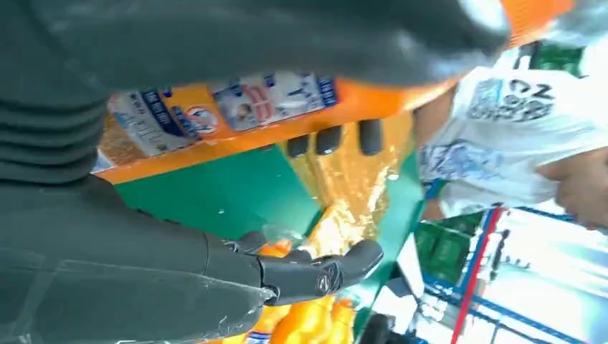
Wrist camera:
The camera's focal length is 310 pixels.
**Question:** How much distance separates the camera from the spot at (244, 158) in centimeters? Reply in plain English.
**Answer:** Along the camera's viewing axis, the spot at (244, 158) is 32.2cm out.

